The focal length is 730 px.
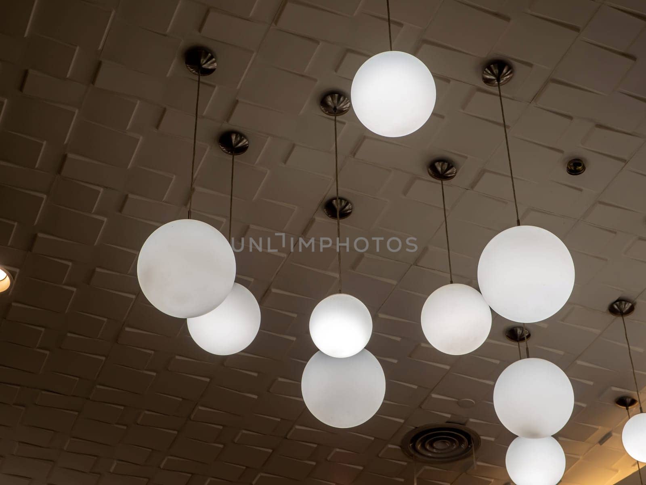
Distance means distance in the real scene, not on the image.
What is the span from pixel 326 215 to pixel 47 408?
2.08m

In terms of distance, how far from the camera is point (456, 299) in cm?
224

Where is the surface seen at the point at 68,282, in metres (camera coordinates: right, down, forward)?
(-1.23, 0.20, 3.52)

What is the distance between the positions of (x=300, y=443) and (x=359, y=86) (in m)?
2.91

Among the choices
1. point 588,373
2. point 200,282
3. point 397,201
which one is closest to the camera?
point 200,282

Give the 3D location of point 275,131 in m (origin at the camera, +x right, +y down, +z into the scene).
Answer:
(-0.20, -0.46, 3.02)

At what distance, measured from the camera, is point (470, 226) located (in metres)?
3.34

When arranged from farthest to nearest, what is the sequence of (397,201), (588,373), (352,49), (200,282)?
(588,373)
(397,201)
(352,49)
(200,282)

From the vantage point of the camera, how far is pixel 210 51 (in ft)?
9.09

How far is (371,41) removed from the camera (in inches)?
108

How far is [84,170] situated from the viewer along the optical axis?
310 cm

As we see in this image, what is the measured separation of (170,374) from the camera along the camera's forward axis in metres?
4.00

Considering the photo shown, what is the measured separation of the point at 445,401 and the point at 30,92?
275 cm

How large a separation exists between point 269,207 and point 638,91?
1.60 metres

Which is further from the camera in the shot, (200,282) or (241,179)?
(241,179)

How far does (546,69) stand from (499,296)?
1.27 metres

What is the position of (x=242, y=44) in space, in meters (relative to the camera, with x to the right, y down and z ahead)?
(-0.31, -0.75, 2.76)

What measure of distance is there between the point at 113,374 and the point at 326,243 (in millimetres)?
1476

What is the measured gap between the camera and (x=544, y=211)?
128 inches

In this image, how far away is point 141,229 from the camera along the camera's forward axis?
3.34 metres

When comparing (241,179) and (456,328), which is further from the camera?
(241,179)

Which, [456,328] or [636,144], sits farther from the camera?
[636,144]

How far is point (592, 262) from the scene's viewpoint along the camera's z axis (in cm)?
344
